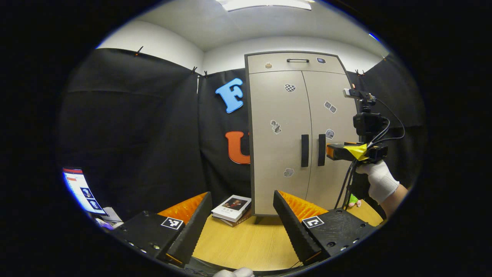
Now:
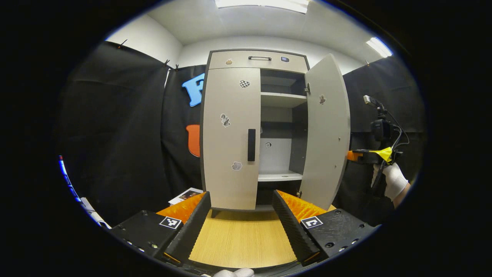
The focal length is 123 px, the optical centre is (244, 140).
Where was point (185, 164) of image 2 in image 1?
[225, 171]
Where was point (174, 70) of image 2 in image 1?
[204, 76]
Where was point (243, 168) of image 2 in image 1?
[296, 174]
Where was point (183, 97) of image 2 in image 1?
[218, 103]
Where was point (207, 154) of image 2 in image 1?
[257, 161]
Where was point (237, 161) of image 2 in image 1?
[289, 167]
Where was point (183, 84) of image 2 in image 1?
[217, 91]
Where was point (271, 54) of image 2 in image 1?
[306, 55]
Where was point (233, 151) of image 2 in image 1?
[286, 158]
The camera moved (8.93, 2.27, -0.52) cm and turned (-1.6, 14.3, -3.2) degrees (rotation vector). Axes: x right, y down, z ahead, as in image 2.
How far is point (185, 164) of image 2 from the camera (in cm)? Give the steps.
In image 1: (225, 171)
Lens distortion: too large to triangulate
Depth by eye ≈ 95.9 cm
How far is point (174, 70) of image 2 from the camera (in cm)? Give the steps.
In image 1: (204, 76)
Lens distortion: too large to triangulate
Depth by eye ≈ 86.1 cm
